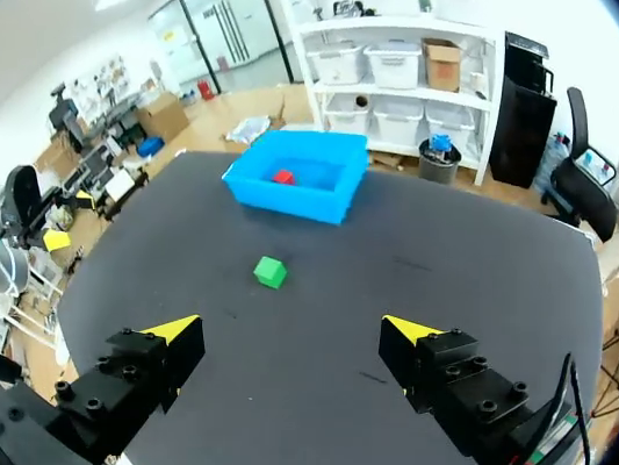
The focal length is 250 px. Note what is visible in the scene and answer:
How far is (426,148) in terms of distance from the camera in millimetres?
1227

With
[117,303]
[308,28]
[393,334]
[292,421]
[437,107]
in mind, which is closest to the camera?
[393,334]

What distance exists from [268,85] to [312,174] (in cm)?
365.0

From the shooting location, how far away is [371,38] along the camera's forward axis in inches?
49.49

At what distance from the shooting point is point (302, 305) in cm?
31.5

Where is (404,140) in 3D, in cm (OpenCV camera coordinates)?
(59.9, -57.8, 138.4)

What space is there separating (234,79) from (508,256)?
429.1 centimetres

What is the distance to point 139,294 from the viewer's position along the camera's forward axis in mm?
376

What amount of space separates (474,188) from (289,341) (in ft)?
4.967

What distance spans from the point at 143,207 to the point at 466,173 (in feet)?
5.673

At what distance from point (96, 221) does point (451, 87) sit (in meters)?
3.579

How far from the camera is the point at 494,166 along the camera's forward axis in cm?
129.0

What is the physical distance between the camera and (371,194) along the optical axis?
41.4cm

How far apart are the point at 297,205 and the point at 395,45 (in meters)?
1.294

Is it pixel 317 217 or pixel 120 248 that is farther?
pixel 120 248

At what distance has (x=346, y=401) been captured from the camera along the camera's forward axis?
22.6 cm

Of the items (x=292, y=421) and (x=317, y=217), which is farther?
(x=317, y=217)

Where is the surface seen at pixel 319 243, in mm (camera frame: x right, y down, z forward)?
(16, 17, 373)

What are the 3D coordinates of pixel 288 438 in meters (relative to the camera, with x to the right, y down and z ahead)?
(-0.022, 0.235, 0.206)

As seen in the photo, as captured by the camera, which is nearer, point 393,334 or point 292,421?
point 393,334

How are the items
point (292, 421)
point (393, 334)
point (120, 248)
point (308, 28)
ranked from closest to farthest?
point (393, 334) < point (292, 421) < point (120, 248) < point (308, 28)

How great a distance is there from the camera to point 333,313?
29.9 centimetres

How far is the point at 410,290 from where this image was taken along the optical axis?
0.966ft
